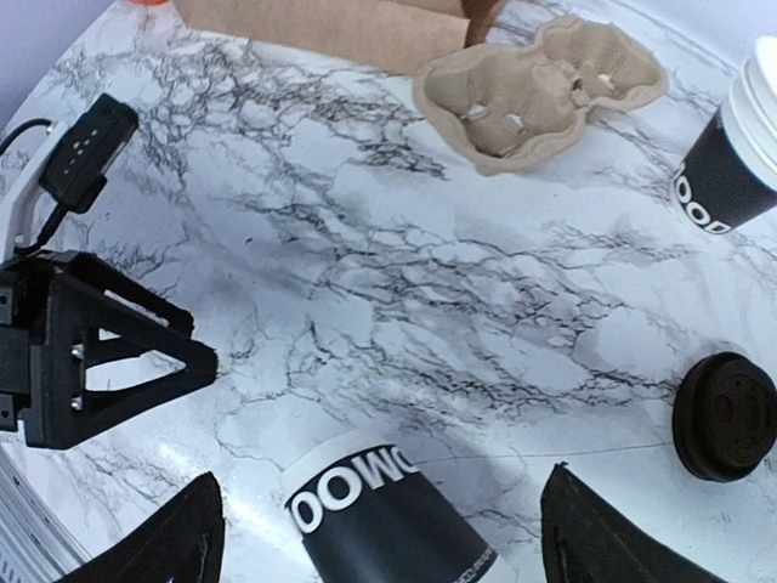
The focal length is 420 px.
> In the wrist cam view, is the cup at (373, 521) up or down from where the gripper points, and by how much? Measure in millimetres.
71 millimeters down
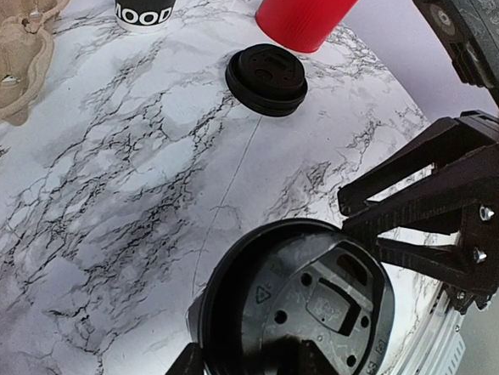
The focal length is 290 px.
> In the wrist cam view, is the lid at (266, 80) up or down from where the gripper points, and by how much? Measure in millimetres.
88 millimeters up
